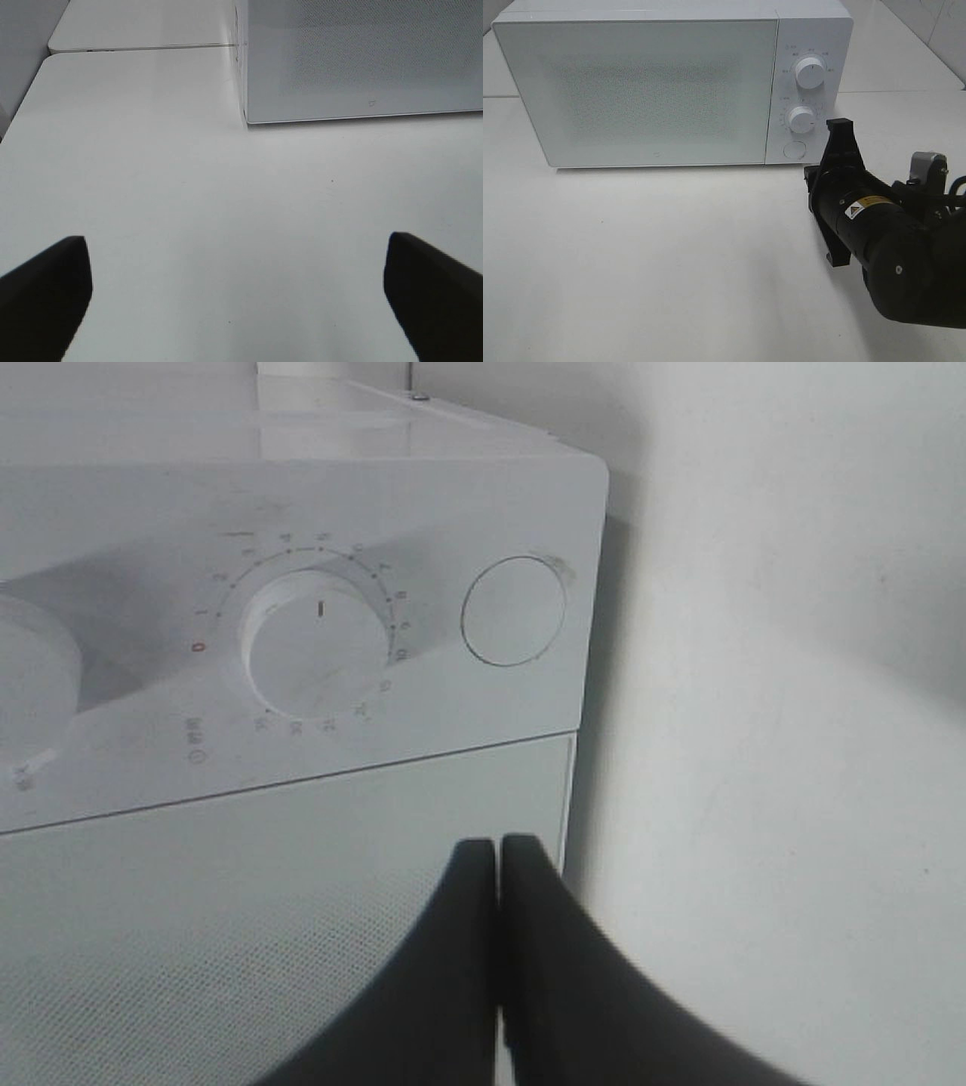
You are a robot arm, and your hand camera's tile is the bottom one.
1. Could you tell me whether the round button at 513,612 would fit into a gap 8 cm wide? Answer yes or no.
yes
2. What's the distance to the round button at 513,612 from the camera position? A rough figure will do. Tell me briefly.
Its depth is about 23 cm.
